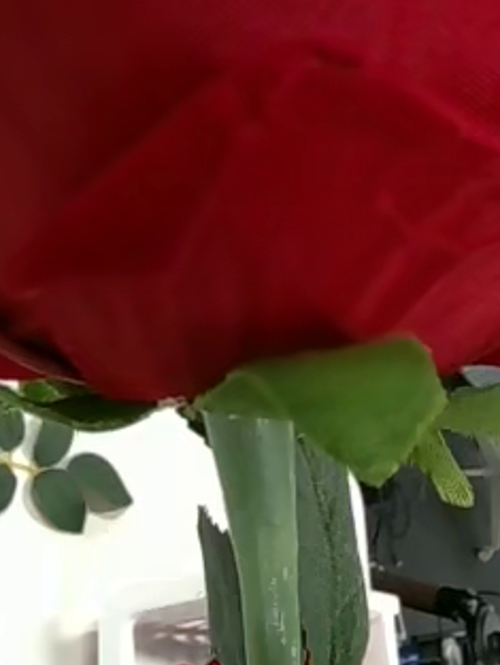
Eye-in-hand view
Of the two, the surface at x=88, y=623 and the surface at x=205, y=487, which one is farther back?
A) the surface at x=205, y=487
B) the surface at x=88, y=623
A
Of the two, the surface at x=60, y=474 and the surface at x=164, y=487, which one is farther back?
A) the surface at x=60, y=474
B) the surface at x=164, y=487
B
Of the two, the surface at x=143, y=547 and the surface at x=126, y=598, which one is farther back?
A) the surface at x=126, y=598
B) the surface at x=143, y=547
B
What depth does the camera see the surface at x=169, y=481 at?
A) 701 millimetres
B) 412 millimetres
A
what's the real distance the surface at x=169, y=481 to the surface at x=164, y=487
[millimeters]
9 millimetres.
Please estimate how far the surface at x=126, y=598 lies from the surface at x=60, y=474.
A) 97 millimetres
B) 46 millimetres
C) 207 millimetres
A
